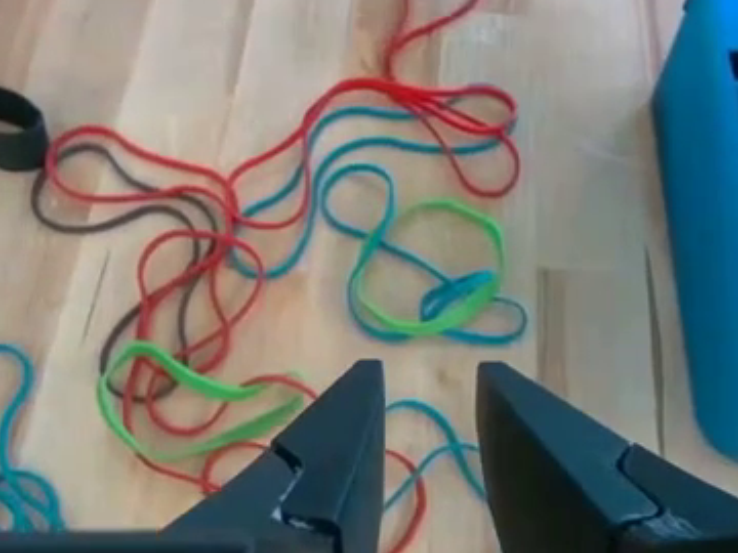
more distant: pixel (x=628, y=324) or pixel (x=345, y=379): pixel (x=628, y=324)
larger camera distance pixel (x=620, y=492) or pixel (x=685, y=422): pixel (x=685, y=422)
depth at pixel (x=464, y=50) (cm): 30.1
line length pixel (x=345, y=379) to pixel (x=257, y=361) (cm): 15.1
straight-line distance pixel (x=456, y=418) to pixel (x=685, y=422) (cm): 8.4
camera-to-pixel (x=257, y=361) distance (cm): 24.2
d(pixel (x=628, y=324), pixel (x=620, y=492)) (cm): 20.2
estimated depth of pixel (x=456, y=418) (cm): 23.6
